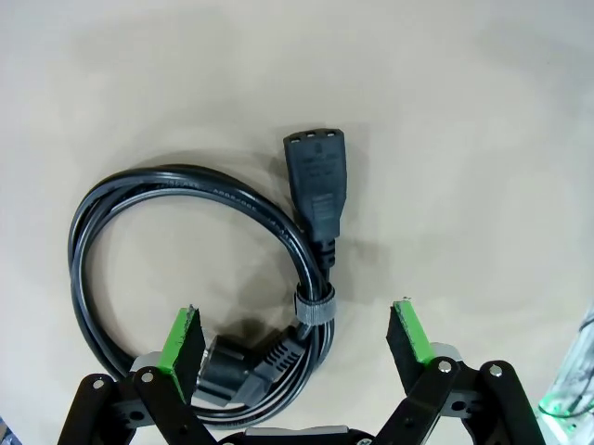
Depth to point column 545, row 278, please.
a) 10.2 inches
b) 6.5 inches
b)
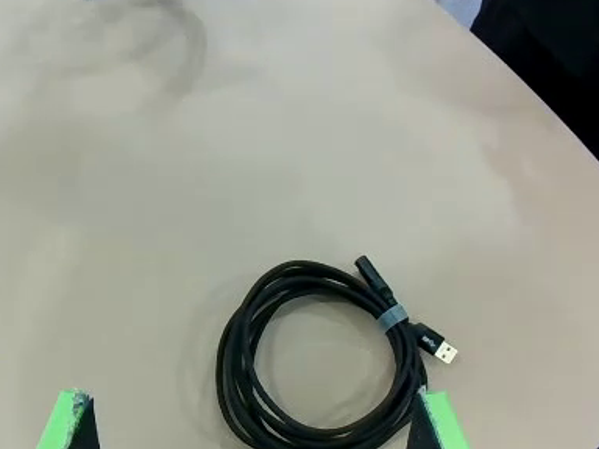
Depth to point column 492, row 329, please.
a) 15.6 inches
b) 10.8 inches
a)
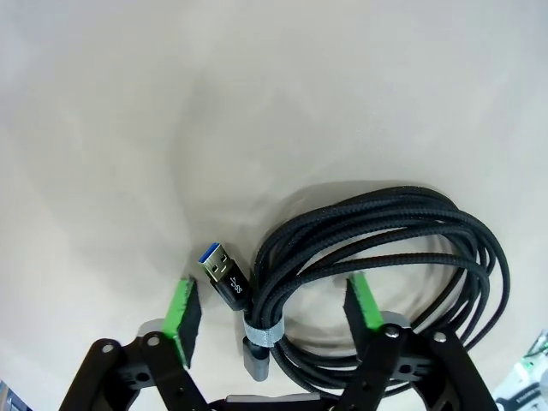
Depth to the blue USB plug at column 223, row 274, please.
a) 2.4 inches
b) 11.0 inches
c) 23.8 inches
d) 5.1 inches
d)
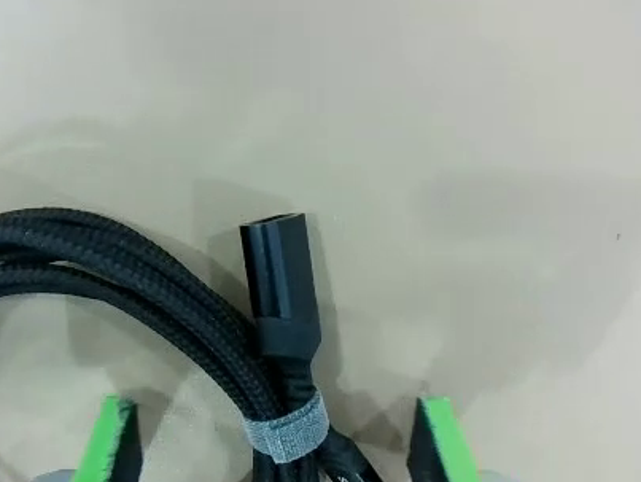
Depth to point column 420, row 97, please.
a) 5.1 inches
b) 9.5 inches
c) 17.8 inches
a)
